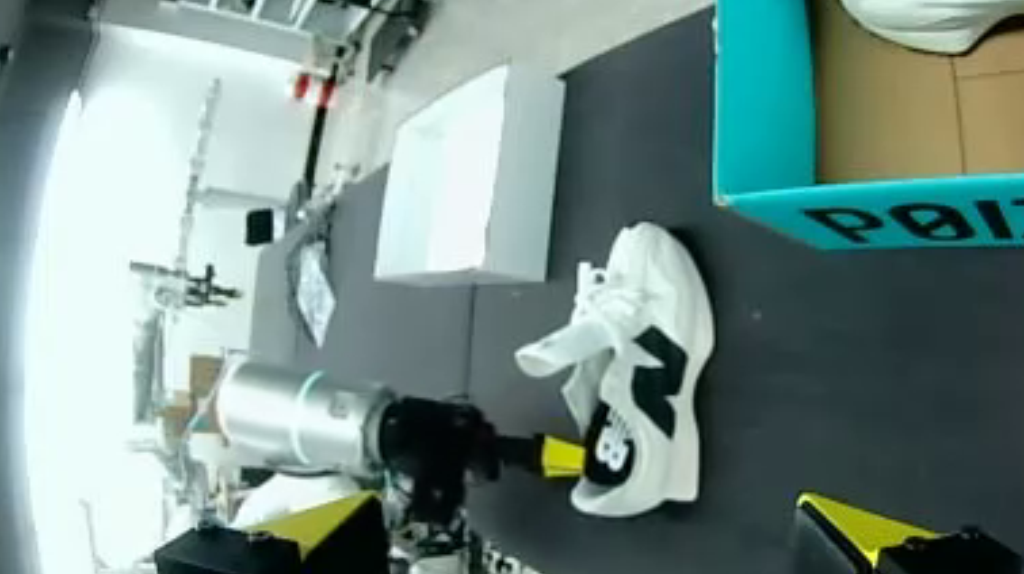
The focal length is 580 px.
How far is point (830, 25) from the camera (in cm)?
46.5
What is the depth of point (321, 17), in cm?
428.7
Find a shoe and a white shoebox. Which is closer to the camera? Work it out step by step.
Shoe: at (632, 342), depth ≈ 52.5 cm
White shoebox: at (470, 185), depth ≈ 92.7 cm
Depths: 52.5 < 92.7
Closer to the camera: shoe
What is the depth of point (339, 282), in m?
1.45
